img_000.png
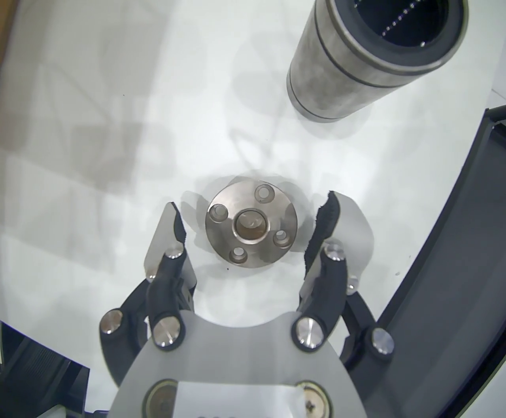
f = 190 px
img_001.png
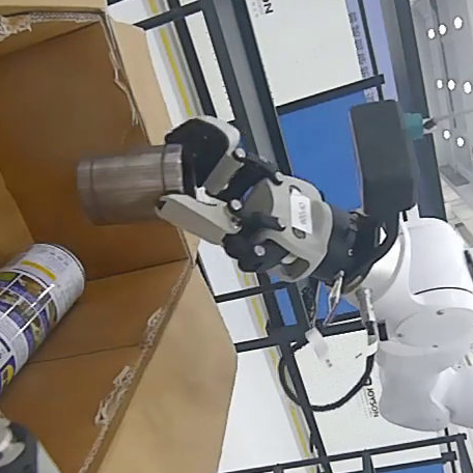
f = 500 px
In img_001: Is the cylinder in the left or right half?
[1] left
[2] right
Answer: 1
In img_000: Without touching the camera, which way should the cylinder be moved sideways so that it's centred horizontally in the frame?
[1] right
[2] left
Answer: 2
